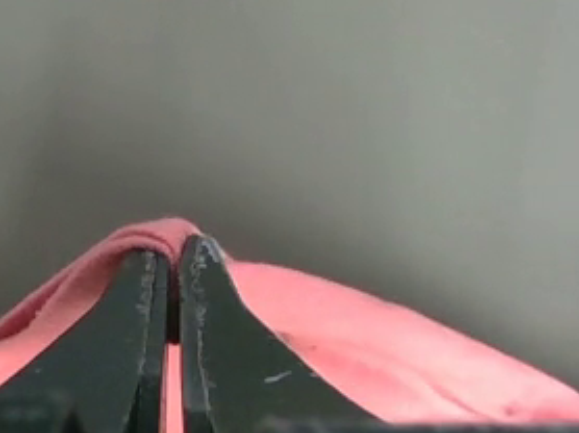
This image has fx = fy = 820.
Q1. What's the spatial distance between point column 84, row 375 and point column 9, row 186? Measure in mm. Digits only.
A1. 138

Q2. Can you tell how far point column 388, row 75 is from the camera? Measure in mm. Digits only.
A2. 281

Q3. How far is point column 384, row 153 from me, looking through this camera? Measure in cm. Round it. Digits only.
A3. 28

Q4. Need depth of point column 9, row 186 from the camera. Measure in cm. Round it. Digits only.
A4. 21

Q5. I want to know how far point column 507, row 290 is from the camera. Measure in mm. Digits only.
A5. 329

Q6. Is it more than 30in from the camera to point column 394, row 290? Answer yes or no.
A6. No

